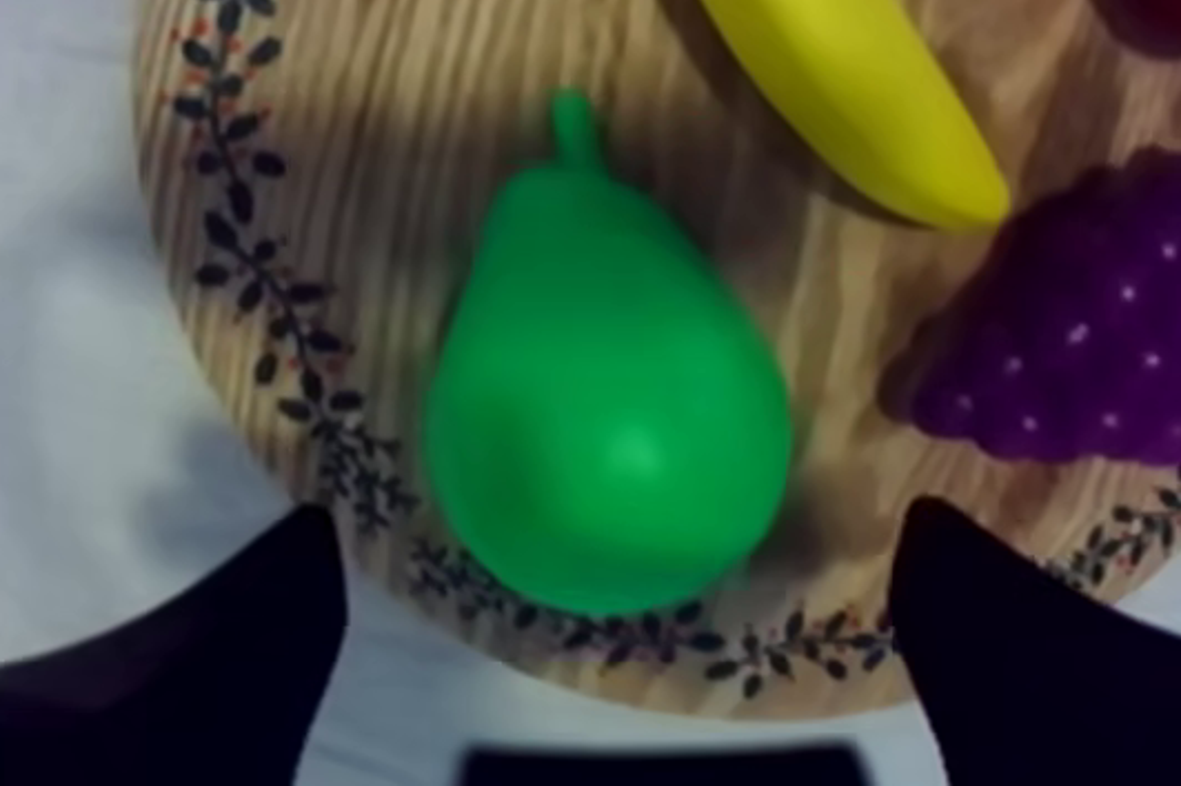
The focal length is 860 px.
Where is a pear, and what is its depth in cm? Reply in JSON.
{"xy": [607, 407], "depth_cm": 13.6}
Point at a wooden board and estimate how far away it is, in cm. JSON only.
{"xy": [376, 87], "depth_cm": 16.9}
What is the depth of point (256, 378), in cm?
18.1
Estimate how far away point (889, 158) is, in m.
0.155
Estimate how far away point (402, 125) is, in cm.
17.3
